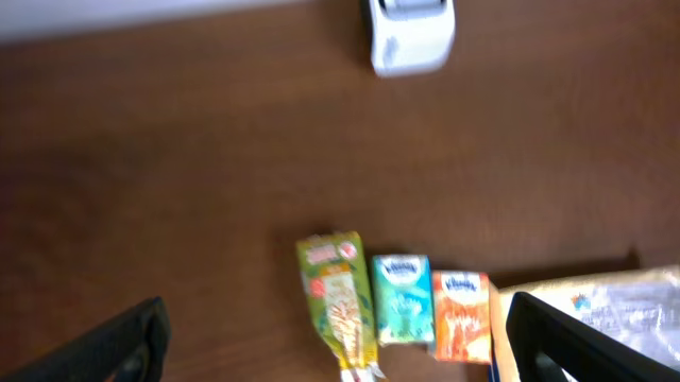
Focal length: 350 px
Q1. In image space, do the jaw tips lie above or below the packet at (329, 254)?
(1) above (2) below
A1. 2

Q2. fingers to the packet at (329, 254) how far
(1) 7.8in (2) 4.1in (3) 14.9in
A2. 1

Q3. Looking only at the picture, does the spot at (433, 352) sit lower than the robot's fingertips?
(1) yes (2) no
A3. 1

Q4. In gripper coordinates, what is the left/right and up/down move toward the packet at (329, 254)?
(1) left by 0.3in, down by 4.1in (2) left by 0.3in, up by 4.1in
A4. 1

